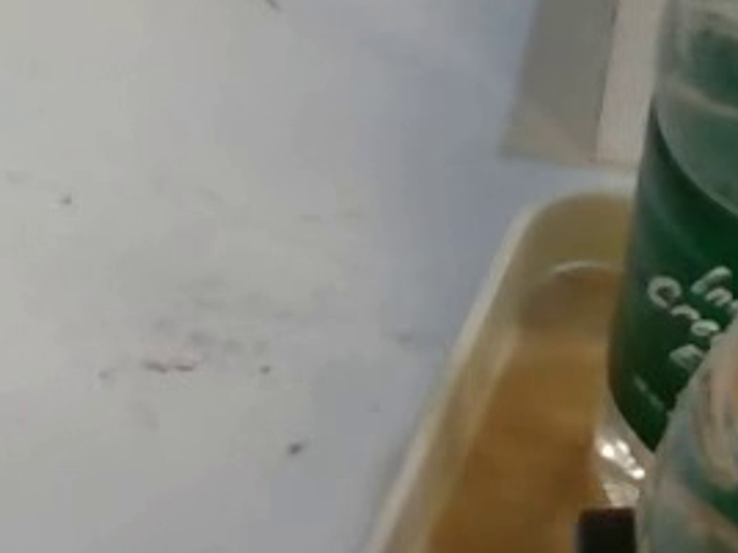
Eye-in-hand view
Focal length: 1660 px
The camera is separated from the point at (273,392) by 13.7in.
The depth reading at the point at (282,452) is 13.3in.
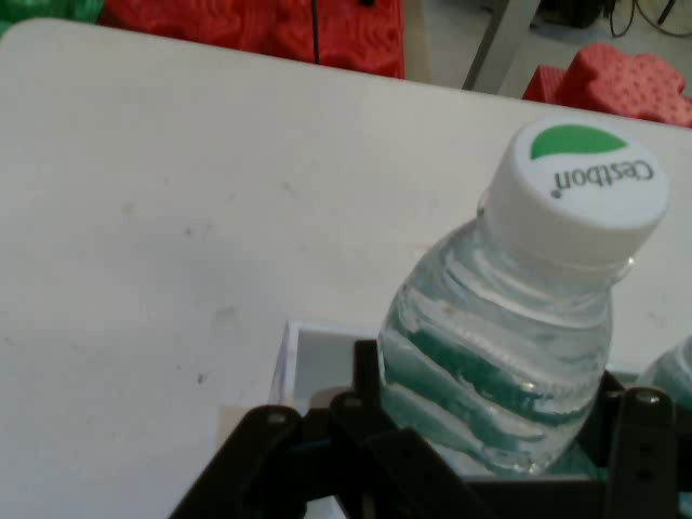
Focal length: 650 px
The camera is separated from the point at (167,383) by 12.3in.
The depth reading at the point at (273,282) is 14.2in.
